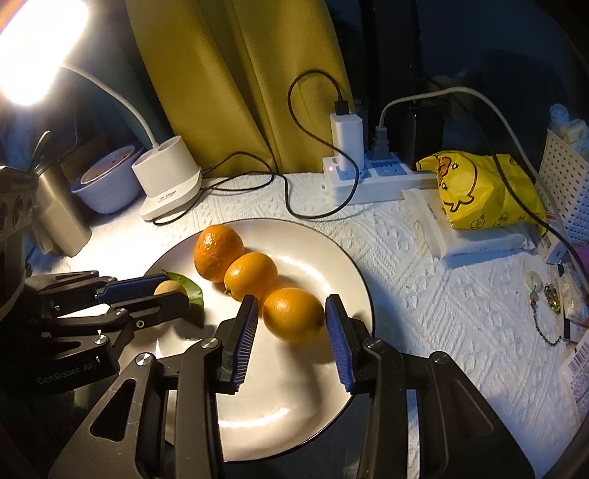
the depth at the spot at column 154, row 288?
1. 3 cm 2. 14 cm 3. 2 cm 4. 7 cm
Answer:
2.
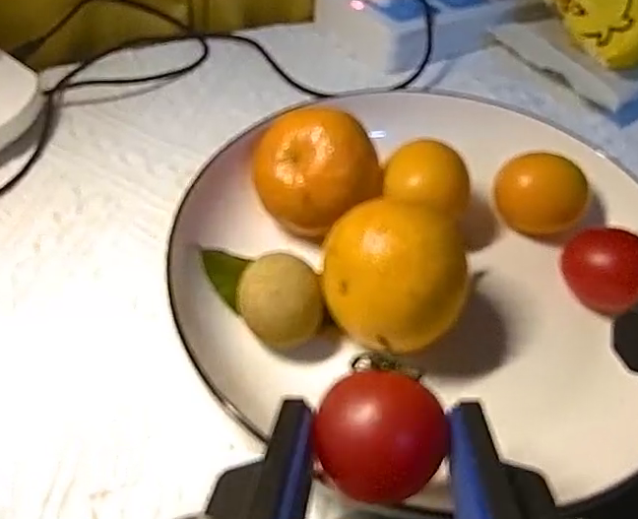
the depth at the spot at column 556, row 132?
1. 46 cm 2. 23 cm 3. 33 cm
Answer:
2.
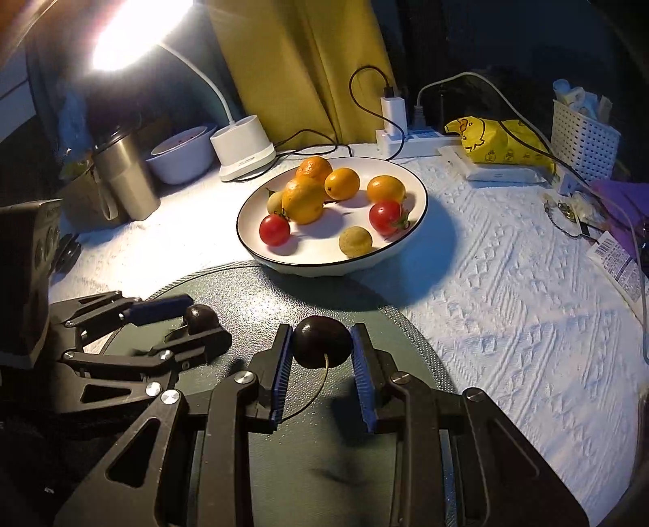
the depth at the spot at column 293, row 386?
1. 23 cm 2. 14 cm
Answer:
2.
